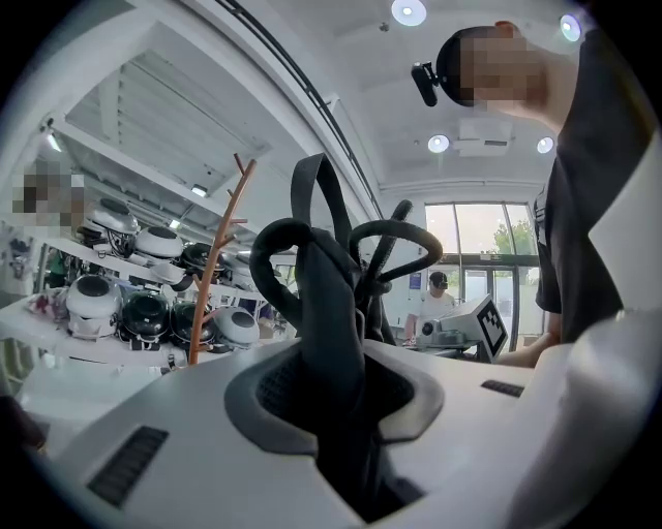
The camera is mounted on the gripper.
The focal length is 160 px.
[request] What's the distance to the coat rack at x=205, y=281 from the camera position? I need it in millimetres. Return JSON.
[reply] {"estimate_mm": 478}
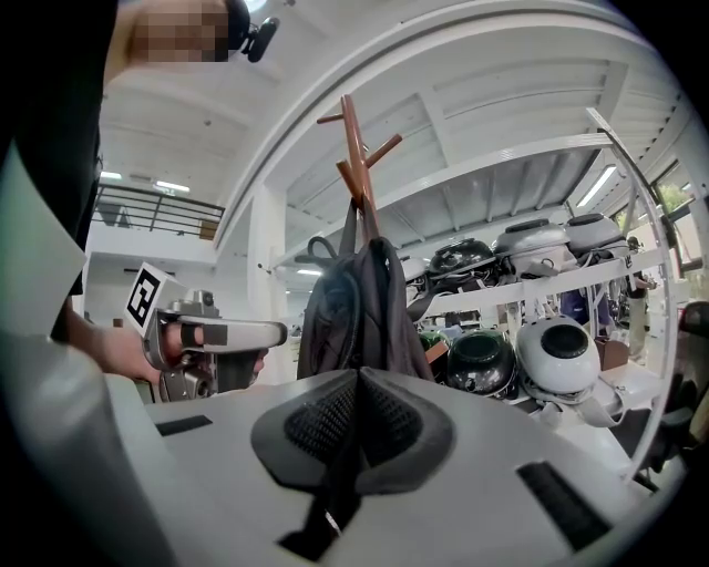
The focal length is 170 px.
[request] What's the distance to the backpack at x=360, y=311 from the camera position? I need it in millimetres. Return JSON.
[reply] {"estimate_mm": 150}
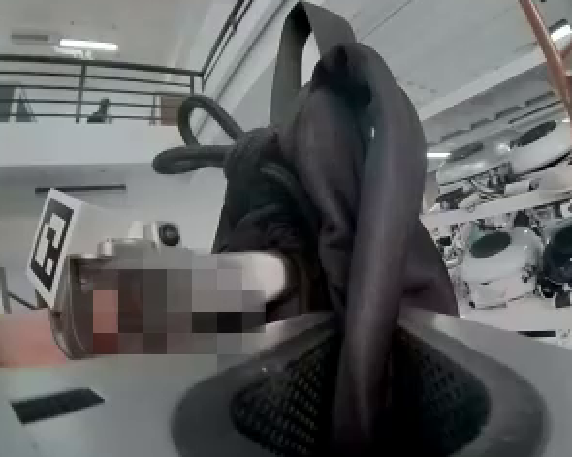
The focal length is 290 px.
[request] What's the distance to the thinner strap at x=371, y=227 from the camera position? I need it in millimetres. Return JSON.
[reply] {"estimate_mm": 97}
